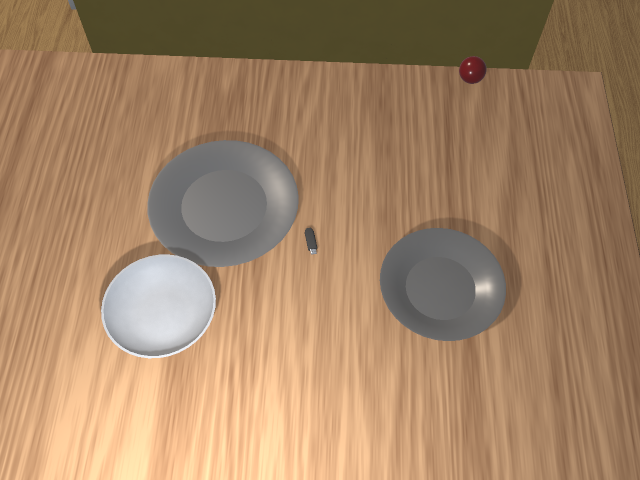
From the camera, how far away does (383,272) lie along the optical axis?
93.7cm

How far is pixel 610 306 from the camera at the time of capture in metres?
0.938

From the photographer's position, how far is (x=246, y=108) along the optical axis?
3.613ft

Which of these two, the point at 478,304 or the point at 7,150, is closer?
the point at 478,304

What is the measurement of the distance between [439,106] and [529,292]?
337mm

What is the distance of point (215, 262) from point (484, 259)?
14.33 inches

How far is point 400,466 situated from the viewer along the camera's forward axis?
832 mm

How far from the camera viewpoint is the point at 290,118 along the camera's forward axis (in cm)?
109.2

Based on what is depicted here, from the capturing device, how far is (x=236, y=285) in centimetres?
94.8

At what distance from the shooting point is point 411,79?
113.4 cm

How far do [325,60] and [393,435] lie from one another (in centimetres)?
102.0

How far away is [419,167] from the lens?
104.8 cm

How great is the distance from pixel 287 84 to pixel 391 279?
1.263 feet

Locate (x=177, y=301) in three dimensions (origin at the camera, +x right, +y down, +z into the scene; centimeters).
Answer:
(-18.9, 8.1, 93.1)

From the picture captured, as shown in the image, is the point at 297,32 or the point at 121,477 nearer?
the point at 121,477

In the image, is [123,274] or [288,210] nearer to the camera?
[123,274]

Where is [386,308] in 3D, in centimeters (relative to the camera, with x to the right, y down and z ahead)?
(8.8, 9.1, 93.3)
